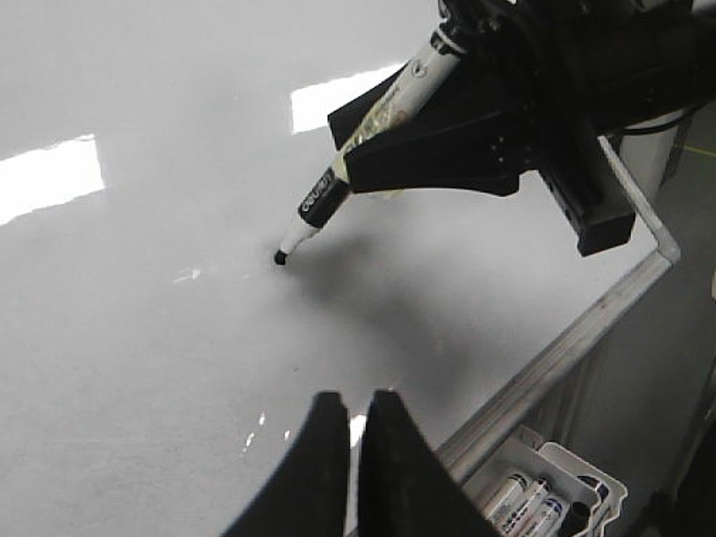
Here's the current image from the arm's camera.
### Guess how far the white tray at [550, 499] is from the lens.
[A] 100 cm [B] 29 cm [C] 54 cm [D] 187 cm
C

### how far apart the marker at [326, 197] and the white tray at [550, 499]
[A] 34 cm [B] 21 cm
A

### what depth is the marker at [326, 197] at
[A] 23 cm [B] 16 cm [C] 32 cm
C

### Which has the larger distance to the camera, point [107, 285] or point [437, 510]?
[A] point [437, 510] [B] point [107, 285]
B

